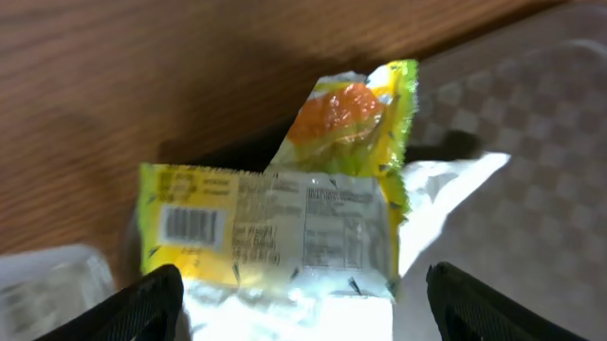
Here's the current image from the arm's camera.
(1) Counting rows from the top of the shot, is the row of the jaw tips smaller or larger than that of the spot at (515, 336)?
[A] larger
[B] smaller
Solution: B
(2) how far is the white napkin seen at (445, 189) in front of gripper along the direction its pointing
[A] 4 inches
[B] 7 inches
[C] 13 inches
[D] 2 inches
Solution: D
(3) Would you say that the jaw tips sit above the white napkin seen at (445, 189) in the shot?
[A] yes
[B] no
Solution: B
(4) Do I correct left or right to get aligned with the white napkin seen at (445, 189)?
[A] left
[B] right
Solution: B
